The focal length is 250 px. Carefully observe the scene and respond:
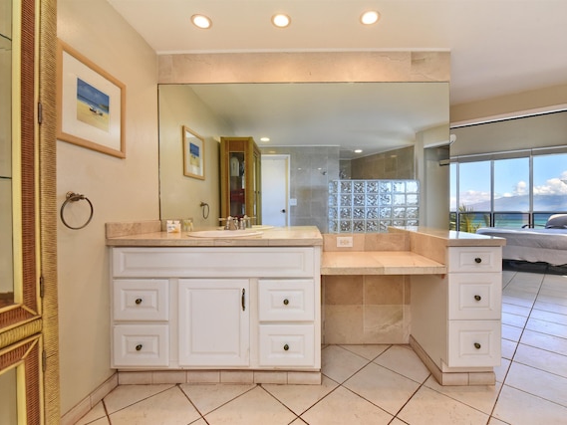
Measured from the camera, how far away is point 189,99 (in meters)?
1.96

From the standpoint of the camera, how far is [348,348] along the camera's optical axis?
1826 millimetres

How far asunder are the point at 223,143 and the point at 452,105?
2.39 metres

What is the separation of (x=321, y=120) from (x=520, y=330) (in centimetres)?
235

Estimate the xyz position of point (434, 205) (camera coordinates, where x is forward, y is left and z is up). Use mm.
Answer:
(1966, -1219, 56)

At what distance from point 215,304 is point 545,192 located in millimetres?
7953

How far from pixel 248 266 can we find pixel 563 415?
5.64 ft

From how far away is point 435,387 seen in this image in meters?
1.39

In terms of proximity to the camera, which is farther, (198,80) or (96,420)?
(198,80)

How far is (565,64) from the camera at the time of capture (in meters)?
1.86

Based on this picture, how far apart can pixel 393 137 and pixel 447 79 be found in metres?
0.54

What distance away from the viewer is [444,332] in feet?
4.56

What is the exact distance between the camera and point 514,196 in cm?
608

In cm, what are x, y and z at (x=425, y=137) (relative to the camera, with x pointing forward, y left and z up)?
(191, -111, 58)

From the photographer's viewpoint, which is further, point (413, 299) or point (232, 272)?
point (413, 299)

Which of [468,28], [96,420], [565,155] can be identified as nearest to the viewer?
[96,420]

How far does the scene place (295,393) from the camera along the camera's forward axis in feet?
4.57

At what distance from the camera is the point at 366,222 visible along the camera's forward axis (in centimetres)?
199

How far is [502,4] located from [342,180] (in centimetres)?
135

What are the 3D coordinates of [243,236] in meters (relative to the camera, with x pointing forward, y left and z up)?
(1.56, 0.24, -0.15)

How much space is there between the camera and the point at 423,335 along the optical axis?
165 centimetres

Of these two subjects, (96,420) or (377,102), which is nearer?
(96,420)

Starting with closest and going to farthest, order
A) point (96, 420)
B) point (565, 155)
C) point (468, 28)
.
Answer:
point (96, 420)
point (468, 28)
point (565, 155)
